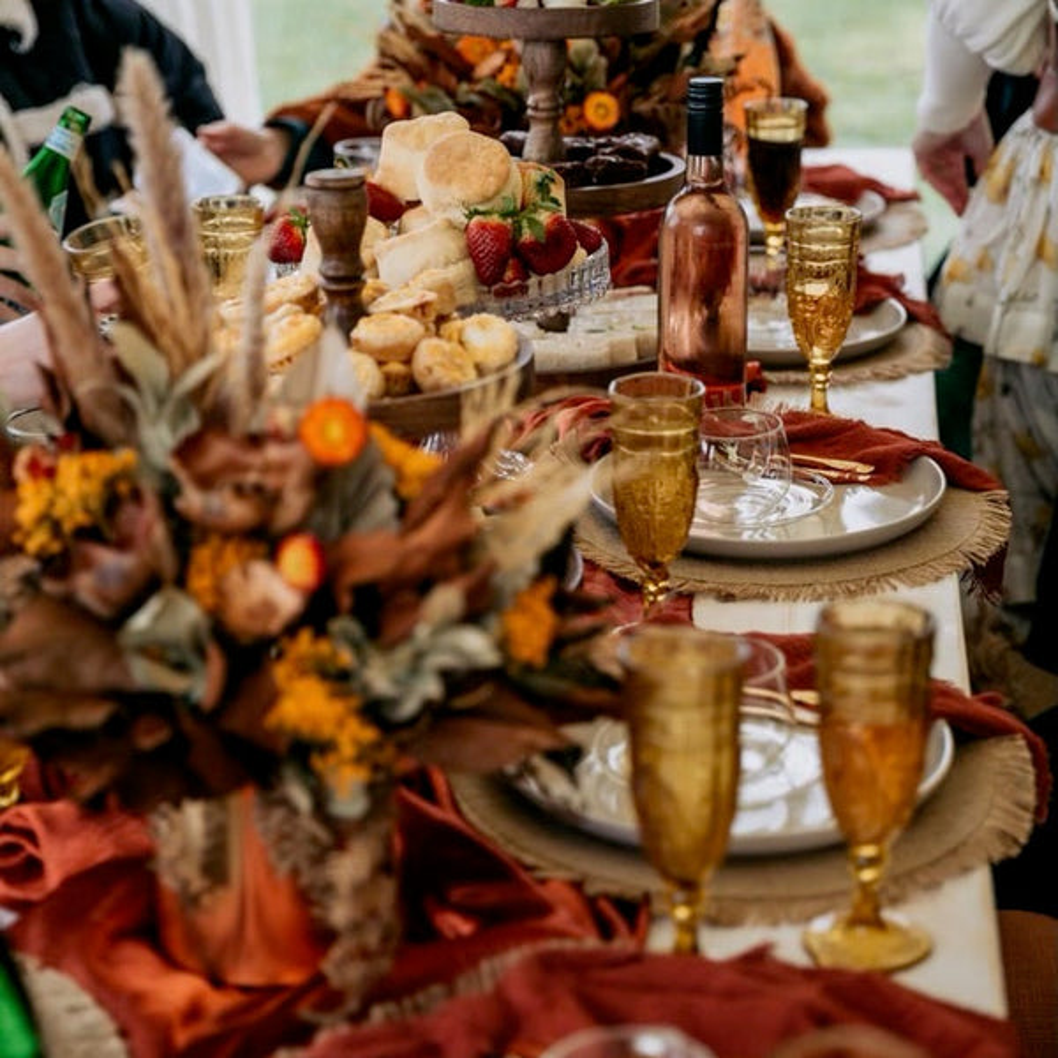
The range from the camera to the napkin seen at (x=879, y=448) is 230.0 centimeters.
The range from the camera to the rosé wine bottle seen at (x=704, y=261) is 243.8 centimeters.
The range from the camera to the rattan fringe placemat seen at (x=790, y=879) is 165.2 centimeters.
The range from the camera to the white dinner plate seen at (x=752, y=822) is 169.7 centimeters.
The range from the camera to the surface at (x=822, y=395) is 250.4 centimeters.
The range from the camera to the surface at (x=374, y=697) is 149.3 centimeters.
